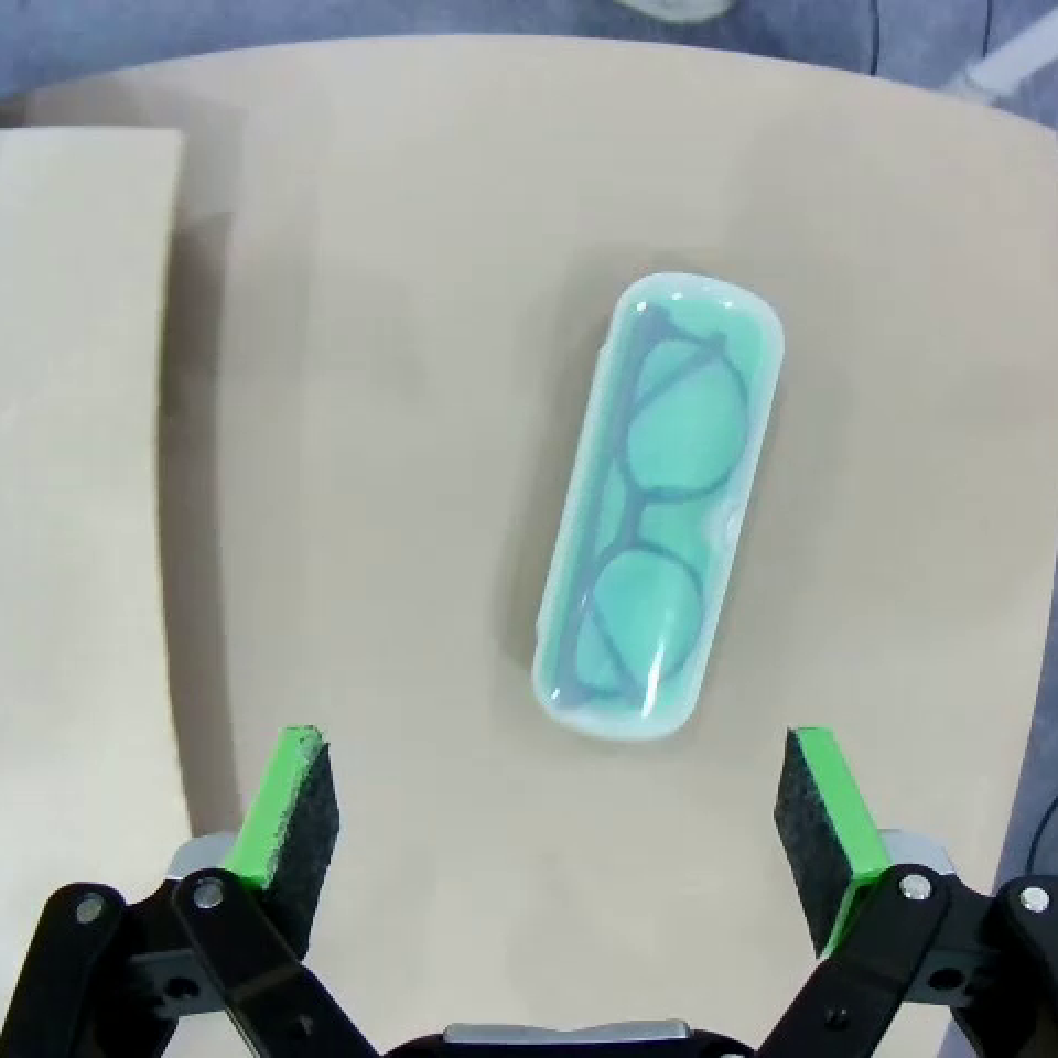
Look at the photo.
Q1. depth from camera for the smooth translucent plastic mint-green case at <693, 351>
(Unit: centimeters)
A1. 26.6 centimetres.

Q2. Before I do anything, I need to know how wide the smooth translucent plastic mint-green case at <693, 351> is. (Unit: centimeters)
A2. 6.1 centimetres.

Q3. Longest side of the smooth translucent plastic mint-green case at <693, 351> — how long? (Unit: centimeters)
A3. 16.5 centimetres.

